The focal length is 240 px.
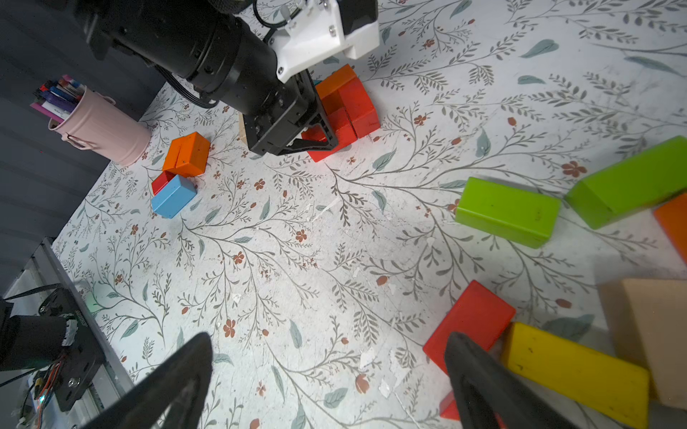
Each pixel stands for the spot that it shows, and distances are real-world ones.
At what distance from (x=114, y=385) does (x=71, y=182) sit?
0.466m

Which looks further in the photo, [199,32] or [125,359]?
[125,359]

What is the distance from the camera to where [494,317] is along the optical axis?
0.520ft

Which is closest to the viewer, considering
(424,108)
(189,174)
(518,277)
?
(518,277)

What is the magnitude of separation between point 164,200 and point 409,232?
1.134 feet

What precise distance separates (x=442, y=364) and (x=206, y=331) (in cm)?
24.9

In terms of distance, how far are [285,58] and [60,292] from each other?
20.54 inches

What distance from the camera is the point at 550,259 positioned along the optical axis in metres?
0.183

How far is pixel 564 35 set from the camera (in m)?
0.244

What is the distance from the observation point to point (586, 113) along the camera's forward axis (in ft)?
0.690

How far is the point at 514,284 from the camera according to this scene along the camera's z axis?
18.5 centimetres

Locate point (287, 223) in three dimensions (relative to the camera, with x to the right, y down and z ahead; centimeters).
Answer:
(-5.4, 1.4, 29.0)

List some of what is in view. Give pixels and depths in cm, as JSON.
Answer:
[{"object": "worktop", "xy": [297, 241], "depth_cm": 27.5}, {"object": "cup", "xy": [100, 126], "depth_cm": 43.2}, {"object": "green bricks", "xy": [507, 212], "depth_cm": 17.9}, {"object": "yellow brick", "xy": [573, 375], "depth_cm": 13.6}]

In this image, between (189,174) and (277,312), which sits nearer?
(277,312)

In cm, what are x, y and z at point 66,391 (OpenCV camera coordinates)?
(-34.5, 22.0, 31.2)

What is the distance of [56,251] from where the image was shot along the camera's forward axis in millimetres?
482

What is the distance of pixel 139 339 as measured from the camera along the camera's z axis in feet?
1.018

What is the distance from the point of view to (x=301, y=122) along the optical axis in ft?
0.758
